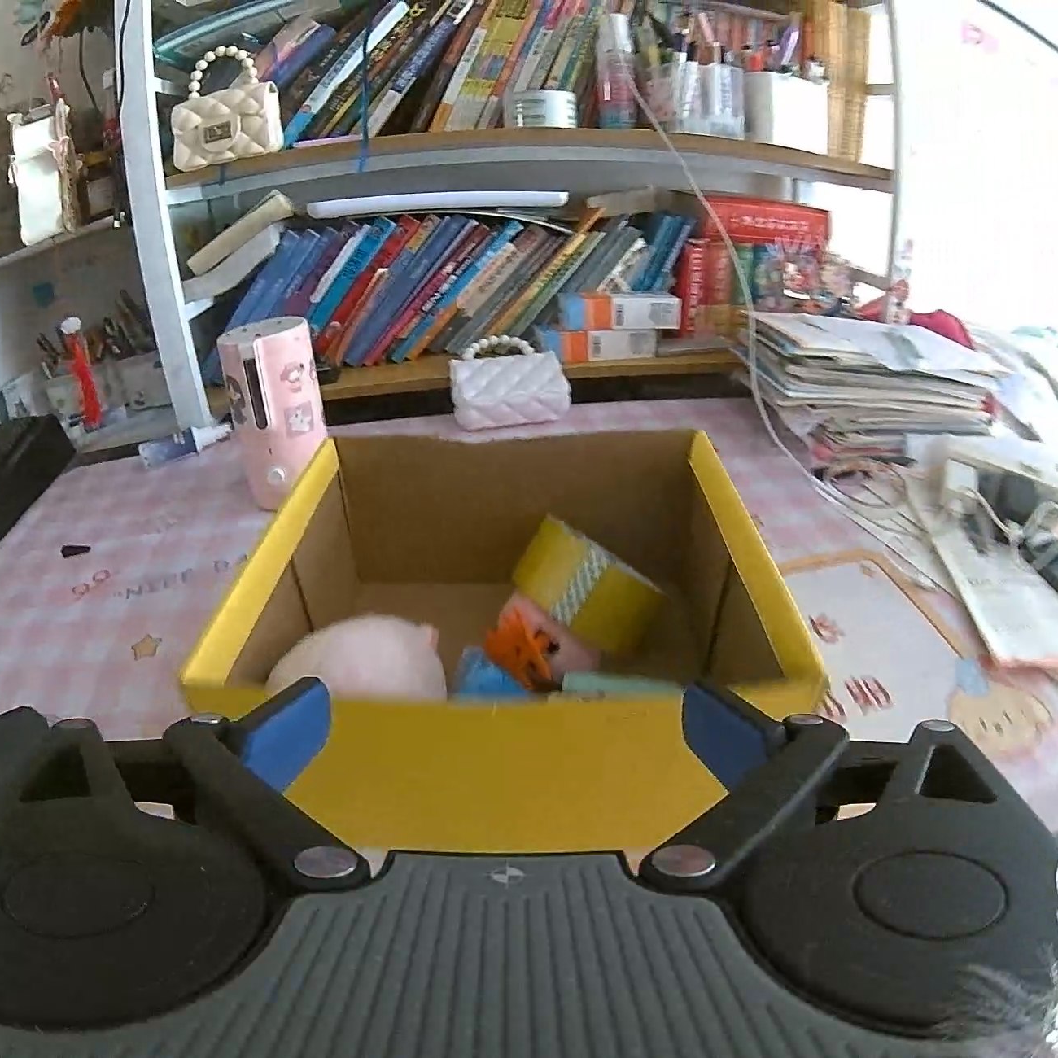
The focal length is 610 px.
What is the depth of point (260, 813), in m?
0.06
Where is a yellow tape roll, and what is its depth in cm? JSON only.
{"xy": [583, 588], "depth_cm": 31.7}
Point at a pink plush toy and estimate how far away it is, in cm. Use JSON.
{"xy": [361, 654], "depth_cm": 27.4}
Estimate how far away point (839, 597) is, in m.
0.40
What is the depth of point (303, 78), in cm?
52.8
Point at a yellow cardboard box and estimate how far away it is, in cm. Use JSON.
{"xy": [508, 775], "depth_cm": 21.6}
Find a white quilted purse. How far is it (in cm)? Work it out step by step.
Location: (508, 391)
Endpoints: (450, 387), (563, 373)
Span in the image = sqrt((563 - 450)^2 + (387 - 373)^2) = 114 px
Real span ≈ 12.5 cm
Depth = focal length * real span / span in the image = 610 * 12.5 / 114 = 66.9 cm
